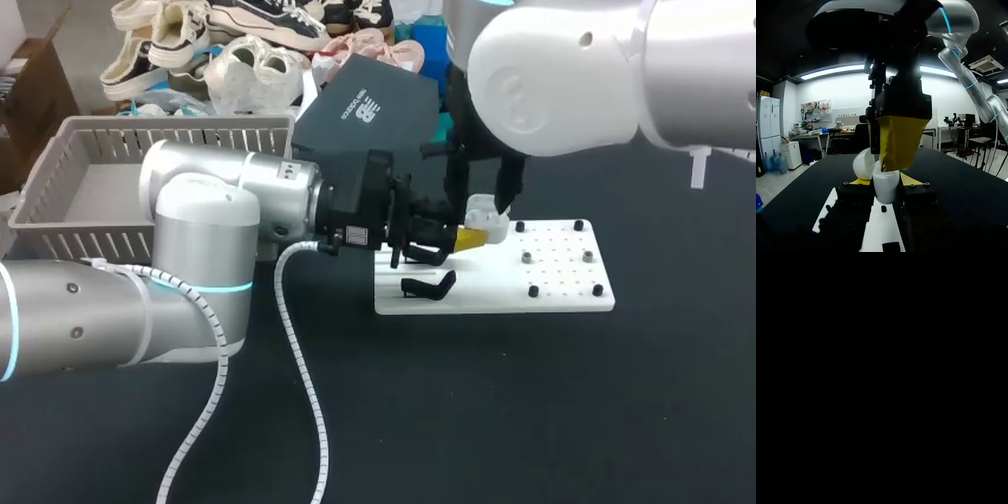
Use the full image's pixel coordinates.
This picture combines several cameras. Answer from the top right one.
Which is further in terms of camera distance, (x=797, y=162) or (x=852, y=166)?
(x=797, y=162)

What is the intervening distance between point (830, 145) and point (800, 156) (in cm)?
91.0

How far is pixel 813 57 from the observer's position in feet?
7.827

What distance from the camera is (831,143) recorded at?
8.590 feet

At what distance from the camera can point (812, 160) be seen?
2.265 metres

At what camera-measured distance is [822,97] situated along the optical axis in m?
3.001

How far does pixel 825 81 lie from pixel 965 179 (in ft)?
12.494

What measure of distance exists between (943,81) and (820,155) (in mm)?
4434

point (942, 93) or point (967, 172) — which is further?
point (942, 93)

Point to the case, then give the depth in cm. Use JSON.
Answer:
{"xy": [886, 185], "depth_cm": 8.0}

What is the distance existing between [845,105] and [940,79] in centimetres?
322.8

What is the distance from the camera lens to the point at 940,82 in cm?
320.8

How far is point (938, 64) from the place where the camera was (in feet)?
9.395

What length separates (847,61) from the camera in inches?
112.10

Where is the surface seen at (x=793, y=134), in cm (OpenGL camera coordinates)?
(-249.7, -19.7, -237.7)

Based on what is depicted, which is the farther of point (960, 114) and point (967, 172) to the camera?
point (960, 114)

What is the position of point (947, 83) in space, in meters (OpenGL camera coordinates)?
(2.304, 1.565, -3.225)

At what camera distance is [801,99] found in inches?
116.68
